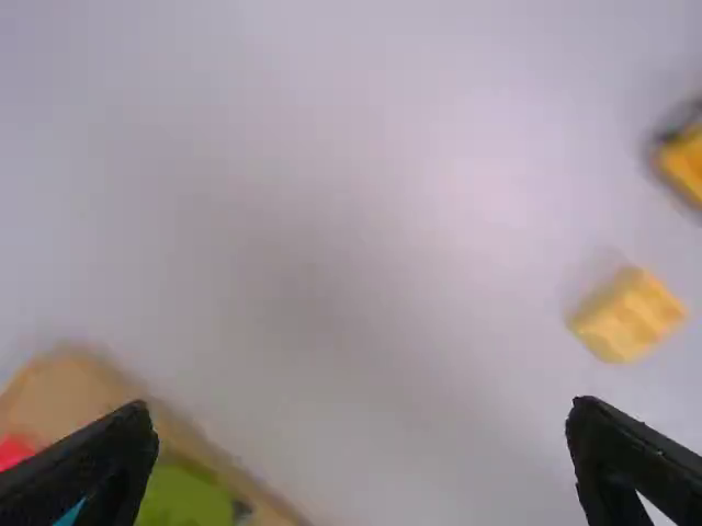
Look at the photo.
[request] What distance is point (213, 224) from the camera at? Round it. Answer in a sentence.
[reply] Point (213, 224) sits about 10 in away.
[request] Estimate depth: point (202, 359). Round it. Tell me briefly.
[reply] 11 in.
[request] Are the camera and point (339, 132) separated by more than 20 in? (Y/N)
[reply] N.
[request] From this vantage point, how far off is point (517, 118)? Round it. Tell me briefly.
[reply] About 9 in from the camera.
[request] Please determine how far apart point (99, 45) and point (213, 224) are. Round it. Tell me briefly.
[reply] Roughly 5 in.
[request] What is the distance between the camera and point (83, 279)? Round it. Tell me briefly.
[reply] Depth: 11 in.
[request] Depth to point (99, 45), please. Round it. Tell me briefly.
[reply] 10 in.
